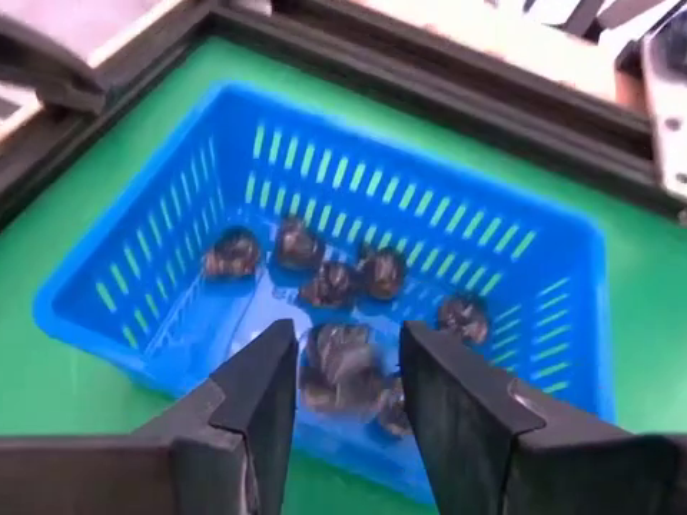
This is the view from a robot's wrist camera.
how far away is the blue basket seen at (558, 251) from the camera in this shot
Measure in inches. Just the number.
7.1
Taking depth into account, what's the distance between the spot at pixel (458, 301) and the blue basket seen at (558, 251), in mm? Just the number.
44
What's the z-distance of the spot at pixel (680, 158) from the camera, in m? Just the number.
0.282
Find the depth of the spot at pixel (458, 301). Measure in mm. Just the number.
204
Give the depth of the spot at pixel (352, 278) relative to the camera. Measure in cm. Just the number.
19.6
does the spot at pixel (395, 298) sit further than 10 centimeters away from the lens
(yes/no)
yes
